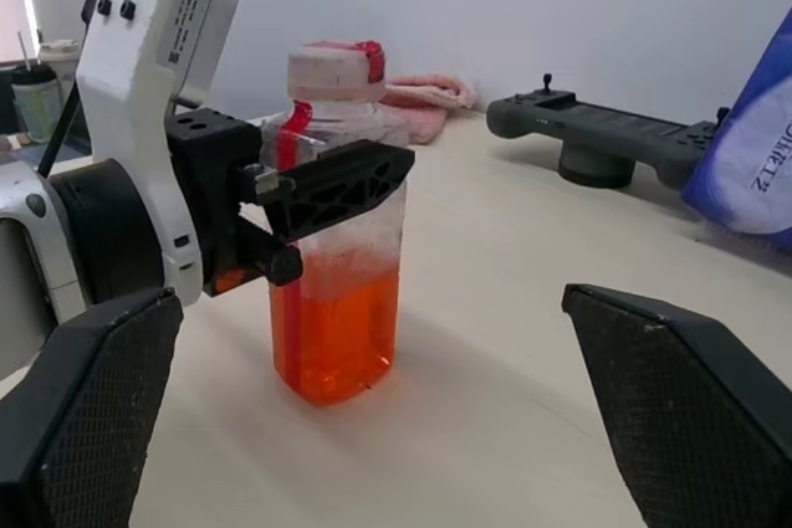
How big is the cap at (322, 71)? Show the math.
Real size ~ 3.6 cm
Endpoints: (289, 71), (383, 71)
Size in pixels = 383 - 289 = 94 px
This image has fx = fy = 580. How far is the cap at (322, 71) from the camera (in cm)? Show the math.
Depth = focal length * real size / size in pixels = 580 * 3.6 / 94 = 22.2 cm
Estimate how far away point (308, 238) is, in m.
0.230
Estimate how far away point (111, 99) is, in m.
0.164
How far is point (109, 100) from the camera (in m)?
0.166
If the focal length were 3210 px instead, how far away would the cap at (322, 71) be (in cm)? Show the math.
Depth = focal length * real size / size in pixels = 3210 * 3.6 / 94 = 122.9 cm
